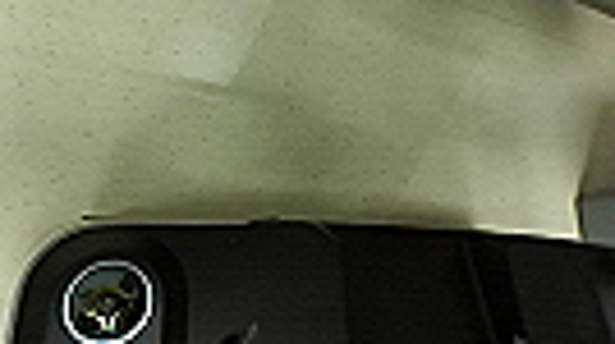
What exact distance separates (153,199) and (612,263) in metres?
0.574

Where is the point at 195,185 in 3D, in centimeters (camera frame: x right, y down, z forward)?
(-16.1, 2.0, 60.3)

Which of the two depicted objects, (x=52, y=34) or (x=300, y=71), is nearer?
(x=52, y=34)

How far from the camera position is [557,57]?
3.355 feet

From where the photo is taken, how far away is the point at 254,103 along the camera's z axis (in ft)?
2.222

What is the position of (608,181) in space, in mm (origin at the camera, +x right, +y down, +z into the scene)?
(731, 22, 996)

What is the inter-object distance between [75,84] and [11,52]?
85 mm

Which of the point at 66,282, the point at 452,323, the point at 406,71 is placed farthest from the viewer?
the point at 406,71

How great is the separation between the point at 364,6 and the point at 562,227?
2.115ft

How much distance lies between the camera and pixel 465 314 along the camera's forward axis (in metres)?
0.424

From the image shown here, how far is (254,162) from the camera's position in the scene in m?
0.651

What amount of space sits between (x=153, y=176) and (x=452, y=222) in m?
0.520

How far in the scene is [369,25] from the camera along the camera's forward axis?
81.0 cm

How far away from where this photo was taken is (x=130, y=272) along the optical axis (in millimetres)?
279

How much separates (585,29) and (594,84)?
0.160m

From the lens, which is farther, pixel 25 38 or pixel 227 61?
pixel 227 61

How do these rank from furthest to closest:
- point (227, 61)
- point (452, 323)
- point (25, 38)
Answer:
point (227, 61), point (25, 38), point (452, 323)

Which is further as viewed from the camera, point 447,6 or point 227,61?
point 447,6

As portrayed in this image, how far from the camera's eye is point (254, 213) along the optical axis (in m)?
0.632

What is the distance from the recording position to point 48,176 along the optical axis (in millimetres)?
544

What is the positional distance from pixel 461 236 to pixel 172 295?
1.071 feet

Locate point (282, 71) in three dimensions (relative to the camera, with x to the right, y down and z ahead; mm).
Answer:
(-43, -172, 710)

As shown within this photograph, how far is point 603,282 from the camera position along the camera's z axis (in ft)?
1.496
